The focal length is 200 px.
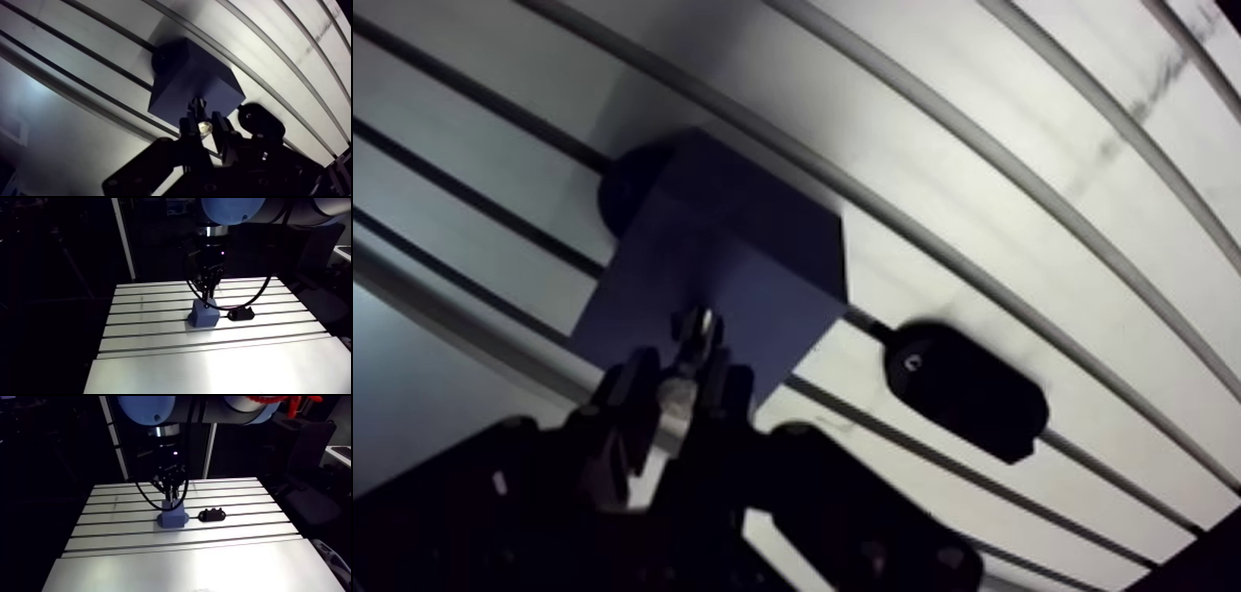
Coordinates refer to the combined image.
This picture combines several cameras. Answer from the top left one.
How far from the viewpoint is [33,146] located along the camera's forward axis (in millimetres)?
338

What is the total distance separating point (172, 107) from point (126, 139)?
0.14m

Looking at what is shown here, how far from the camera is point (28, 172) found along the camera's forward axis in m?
0.40

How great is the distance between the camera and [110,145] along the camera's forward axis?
32.5cm

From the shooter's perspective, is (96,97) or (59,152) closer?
(96,97)

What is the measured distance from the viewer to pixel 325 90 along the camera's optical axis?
10.75 inches

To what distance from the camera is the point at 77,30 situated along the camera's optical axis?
0.23 meters

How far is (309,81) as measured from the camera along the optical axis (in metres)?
0.27

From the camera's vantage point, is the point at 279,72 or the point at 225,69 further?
the point at 279,72

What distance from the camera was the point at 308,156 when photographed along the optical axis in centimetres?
36.3

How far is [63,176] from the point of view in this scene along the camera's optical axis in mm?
387

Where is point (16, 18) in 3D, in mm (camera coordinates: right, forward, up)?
(-232, 211, 119)

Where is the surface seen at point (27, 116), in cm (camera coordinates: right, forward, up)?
(-26.8, 29.4, -3.3)

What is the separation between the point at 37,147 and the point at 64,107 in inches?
6.06

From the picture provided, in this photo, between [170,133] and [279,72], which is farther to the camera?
[170,133]

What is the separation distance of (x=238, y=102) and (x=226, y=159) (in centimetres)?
8.5

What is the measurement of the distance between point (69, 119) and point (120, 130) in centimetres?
8.7
